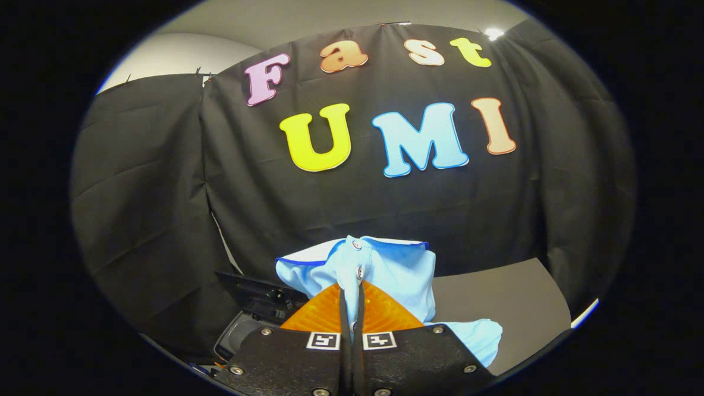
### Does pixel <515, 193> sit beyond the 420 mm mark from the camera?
yes

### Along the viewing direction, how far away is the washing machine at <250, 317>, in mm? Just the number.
482

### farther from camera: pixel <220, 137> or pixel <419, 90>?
pixel <220, 137>

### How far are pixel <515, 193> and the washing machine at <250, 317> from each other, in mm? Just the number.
1203

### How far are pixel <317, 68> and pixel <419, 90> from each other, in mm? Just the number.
494

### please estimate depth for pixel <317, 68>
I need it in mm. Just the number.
731

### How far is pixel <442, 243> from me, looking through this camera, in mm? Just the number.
795

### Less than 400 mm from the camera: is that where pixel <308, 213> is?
no

